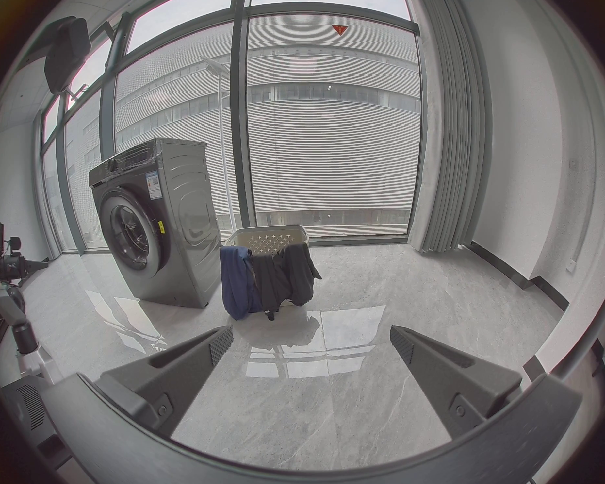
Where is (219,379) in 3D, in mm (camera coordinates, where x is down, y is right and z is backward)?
(510, -311, -487)

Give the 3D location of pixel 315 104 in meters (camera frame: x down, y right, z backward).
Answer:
(-1.017, 0.091, -1.040)

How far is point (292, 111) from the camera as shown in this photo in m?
1.063

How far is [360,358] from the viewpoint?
0.564 m

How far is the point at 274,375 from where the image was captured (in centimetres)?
52.1

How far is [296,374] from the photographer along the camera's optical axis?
52.3 cm

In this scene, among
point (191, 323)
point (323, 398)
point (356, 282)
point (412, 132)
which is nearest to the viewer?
point (323, 398)

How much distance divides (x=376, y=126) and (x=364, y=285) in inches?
46.99

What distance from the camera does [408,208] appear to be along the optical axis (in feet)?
4.634

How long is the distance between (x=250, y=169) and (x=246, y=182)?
150 millimetres

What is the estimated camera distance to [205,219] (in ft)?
2.809

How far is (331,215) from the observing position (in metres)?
1.426

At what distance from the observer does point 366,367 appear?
52.6 centimetres

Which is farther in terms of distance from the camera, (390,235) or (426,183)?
(390,235)

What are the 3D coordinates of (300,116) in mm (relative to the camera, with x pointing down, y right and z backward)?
(-923, -23, -1082)

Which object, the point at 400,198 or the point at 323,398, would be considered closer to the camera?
the point at 323,398

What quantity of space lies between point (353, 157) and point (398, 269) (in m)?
0.915

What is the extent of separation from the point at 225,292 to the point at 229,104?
1275 mm

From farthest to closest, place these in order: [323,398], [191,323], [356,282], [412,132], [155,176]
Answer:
1. [412,132]
2. [356,282]
3. [191,323]
4. [155,176]
5. [323,398]

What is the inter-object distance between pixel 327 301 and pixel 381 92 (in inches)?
61.65

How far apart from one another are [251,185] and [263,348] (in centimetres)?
113.1

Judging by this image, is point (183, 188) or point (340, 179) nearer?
point (183, 188)

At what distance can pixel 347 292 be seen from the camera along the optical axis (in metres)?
0.917
